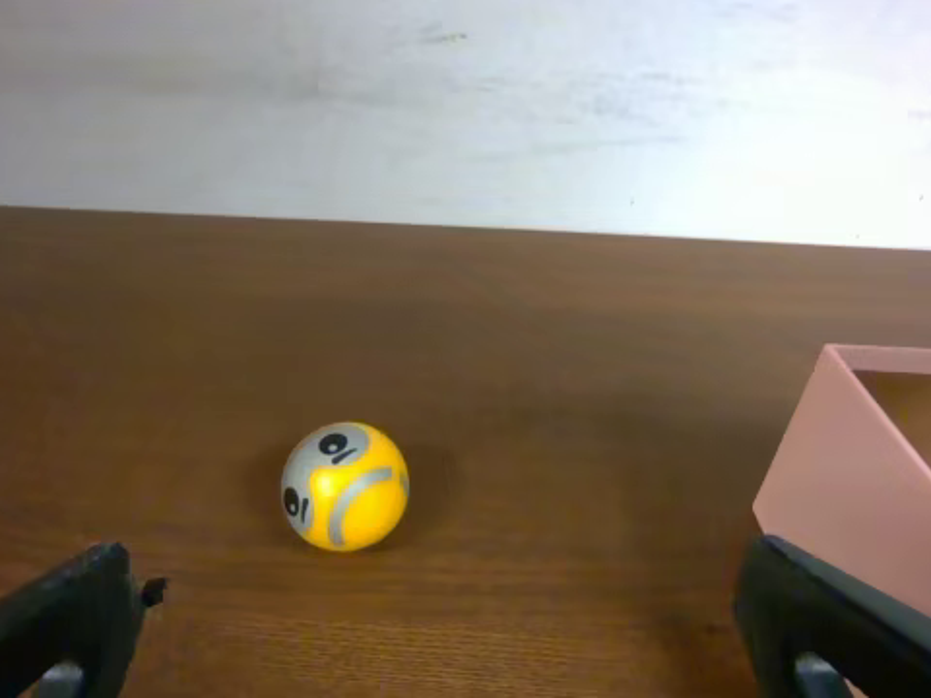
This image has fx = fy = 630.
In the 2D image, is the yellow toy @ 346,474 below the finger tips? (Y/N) N.
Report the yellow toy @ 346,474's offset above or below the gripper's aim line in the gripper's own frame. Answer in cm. It's 9.6 centimetres down in the gripper's frame.
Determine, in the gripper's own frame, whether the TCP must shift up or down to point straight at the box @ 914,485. You'd move down.
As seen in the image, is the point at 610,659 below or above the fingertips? The point at 610,659 appears below the fingertips in the image.
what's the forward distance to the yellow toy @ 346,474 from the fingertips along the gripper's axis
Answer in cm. Approx. 15.1 centimetres.
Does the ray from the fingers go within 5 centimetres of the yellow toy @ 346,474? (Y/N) N.
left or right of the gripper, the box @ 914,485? Right.
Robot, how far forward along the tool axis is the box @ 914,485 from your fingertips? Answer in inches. Close to 4.0 inches.
